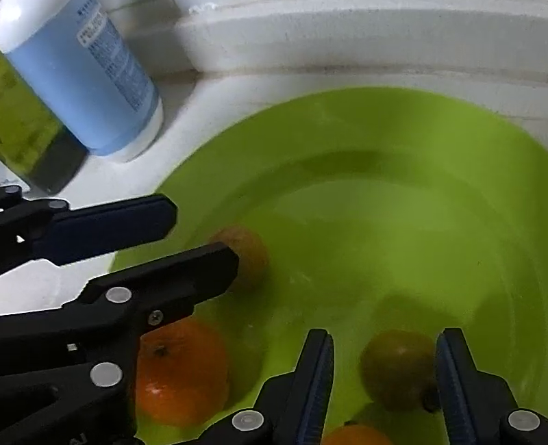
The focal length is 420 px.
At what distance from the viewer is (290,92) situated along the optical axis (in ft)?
0.802

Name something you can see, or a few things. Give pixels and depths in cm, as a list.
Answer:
- brown fruit [248, 250]: 16.7 cm
- greenish fruit [398, 369]: 10.4 cm
- orange [183, 372]: 13.8 cm
- green plate [515, 202]: 14.4 cm

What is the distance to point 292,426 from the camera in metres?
0.080

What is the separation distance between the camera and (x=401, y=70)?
22.0cm

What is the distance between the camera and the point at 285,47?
238 mm

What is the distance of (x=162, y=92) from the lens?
0.294 m

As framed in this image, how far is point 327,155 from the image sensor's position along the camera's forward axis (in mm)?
191

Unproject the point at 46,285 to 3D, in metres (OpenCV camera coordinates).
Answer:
(-0.152, 0.039, 0.246)

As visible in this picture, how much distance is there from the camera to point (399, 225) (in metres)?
0.169

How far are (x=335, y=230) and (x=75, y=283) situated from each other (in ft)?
0.529

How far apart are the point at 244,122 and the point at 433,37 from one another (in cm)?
10.7

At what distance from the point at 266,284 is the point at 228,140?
7.6 cm

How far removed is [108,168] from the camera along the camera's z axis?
0.275 metres

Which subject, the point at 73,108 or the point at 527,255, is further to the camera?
the point at 73,108

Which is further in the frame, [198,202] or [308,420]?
[198,202]

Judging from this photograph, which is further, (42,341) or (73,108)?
(73,108)

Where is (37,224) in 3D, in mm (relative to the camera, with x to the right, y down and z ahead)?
(-84, 0, 131)

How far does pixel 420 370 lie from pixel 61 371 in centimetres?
8.9
